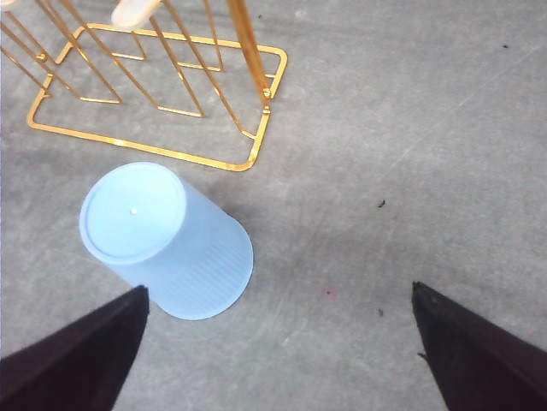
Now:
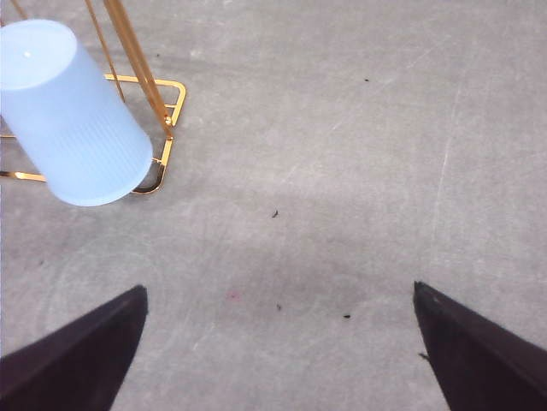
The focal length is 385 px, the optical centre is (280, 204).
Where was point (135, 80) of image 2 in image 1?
[237, 45]
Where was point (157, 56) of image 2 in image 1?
[259, 17]
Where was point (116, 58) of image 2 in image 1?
[218, 20]
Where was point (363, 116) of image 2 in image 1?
[499, 90]
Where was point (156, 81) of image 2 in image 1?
[257, 46]
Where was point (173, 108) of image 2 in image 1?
[272, 78]
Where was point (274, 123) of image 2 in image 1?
[387, 96]
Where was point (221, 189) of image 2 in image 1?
[321, 170]
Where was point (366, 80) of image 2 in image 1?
[505, 46]
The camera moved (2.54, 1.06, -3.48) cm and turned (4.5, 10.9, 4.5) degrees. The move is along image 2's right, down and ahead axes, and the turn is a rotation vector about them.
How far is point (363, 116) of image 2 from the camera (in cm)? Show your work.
Same point in image 1: (499, 90)
Lens distortion: small
With the camera's turn undone = (499, 90) rotated by (-4.5, -10.9, -4.5) degrees = (400, 118)
Shift in x = 400 − 363 = 37 px
Pixels from centre = 400 − 280 = 120 px
Depth = (focal length × move right − pixels from centre × move ahead) ÷ shift = (385 × 2.54 − 120 × (-3.48)) ÷ 37 = (977.9 − (-417.6)) ÷ 37 = 1395.5 ÷ 37 = 37.7 cm
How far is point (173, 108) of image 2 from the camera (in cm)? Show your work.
Same point in image 1: (272, 78)
Lens distortion: small
With the camera's turn undone = (272, 78) rotated by (-4.5, -10.9, -4.5) degrees = (190, 112)
Shift in x = 190 − 173 = 17 px
Pixels from centre = 190 − 280 = -90 px
Depth = (focal length × move right − pixels from centre × move ahead) ÷ shift = (385 × 2.54 − (-90) × (-3.48)) ÷ 17 = (977.9 − 313.2) ÷ 17 = 664.7 ÷ 17 = 39.1 cm
